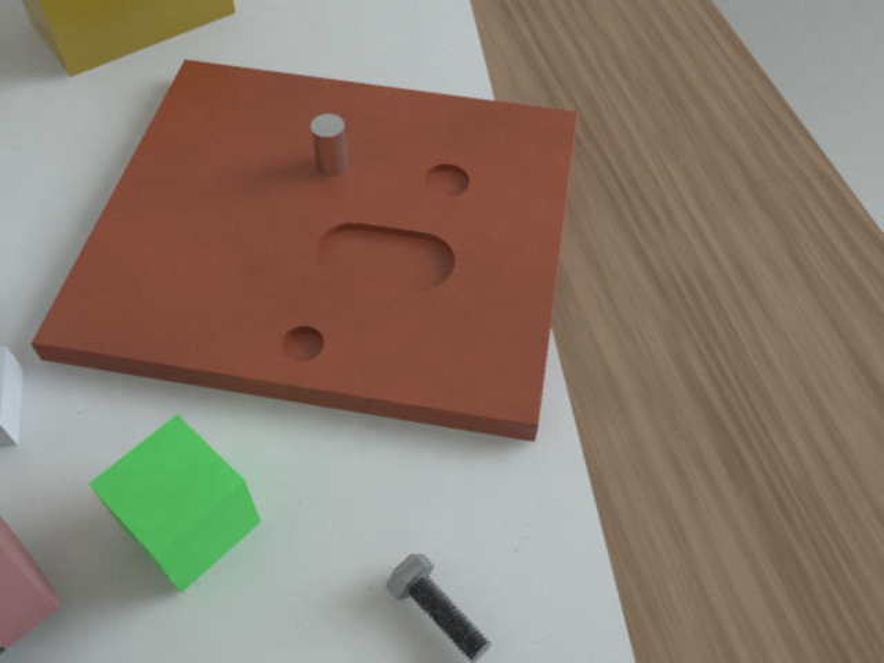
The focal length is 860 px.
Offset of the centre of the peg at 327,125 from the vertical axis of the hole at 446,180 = 4.4 cm
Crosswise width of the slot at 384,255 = 2.7 cm
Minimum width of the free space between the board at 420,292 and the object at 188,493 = 2.6 cm
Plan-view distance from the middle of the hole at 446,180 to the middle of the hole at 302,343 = 8.9 cm
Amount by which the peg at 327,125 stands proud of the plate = 2.0 cm
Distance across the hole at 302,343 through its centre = 1.4 cm
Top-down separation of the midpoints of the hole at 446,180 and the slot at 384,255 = 4.3 cm
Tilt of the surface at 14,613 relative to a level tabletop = 78°
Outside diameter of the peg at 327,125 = 1.2 cm
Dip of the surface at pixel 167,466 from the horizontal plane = 0°
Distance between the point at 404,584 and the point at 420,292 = 10.2 cm
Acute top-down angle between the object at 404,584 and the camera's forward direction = 45°
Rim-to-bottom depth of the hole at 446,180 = 0.3 cm
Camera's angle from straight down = 35°
